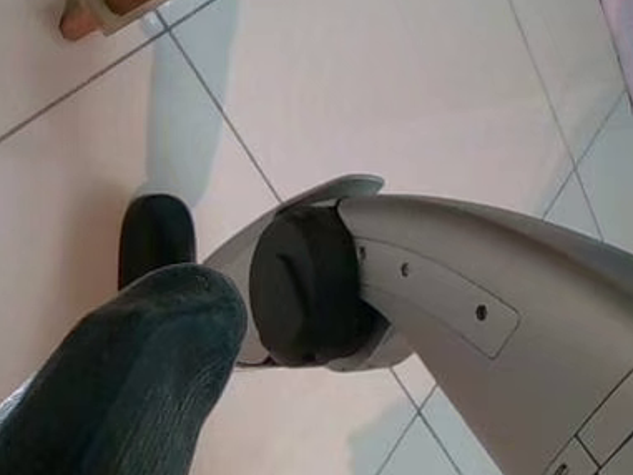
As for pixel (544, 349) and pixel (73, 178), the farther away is pixel (73, 178).
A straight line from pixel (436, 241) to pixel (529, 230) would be 0.041m long.
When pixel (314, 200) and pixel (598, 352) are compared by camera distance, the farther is pixel (314, 200).
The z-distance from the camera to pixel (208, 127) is 0.713m.
